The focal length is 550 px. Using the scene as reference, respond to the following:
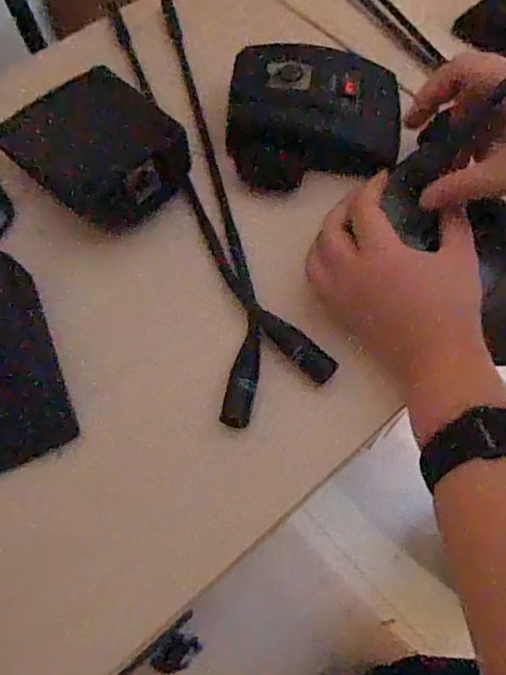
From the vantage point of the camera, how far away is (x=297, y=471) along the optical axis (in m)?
0.336

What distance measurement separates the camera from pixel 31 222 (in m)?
0.413

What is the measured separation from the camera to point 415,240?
34.0cm

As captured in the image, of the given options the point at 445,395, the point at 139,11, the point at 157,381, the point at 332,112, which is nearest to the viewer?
the point at 445,395

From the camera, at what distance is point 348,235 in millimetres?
352

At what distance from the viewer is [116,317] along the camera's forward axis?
1.260 feet

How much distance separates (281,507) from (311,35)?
42.3cm

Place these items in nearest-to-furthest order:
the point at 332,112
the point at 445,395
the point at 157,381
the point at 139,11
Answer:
1. the point at 445,395
2. the point at 157,381
3. the point at 332,112
4. the point at 139,11

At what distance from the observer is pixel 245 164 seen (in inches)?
16.41

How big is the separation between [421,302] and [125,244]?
0.214 metres

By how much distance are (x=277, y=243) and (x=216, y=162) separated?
90mm

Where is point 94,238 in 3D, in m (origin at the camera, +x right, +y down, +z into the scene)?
(-0.117, -0.073, 0.408)

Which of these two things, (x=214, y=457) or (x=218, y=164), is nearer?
(x=214, y=457)

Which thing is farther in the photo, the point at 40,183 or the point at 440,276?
the point at 40,183

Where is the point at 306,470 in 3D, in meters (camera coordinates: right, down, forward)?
(0.033, 0.081, 0.335)

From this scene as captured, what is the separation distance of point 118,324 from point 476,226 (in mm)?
243

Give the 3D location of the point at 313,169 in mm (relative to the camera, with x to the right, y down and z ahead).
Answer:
(46, -126, 411)

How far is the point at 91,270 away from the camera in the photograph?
400 millimetres

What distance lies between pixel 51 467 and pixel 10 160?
0.778 feet

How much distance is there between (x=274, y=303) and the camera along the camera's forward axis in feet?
1.210

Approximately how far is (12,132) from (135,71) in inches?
5.06

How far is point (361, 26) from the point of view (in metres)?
0.498
